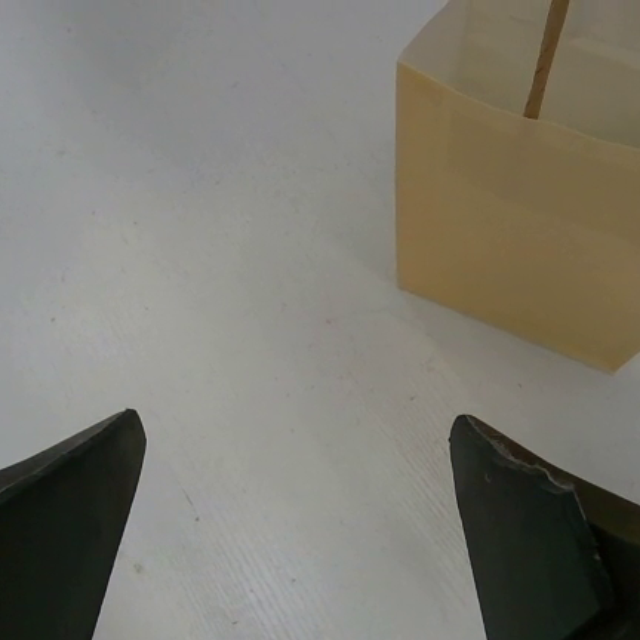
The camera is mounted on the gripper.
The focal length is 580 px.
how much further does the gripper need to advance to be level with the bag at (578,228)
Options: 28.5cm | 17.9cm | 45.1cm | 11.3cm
11.3cm
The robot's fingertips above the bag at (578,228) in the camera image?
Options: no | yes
no
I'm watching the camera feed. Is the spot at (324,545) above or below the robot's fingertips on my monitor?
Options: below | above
below
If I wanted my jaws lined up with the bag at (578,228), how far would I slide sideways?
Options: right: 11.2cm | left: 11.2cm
right: 11.2cm
